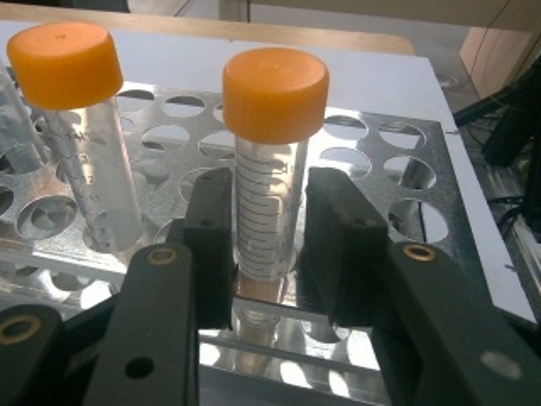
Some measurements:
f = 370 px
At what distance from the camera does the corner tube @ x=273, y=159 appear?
7.4 centimetres

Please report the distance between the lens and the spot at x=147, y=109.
15.4 centimetres

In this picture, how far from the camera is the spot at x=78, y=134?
8.0 centimetres

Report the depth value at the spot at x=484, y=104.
129.6 centimetres

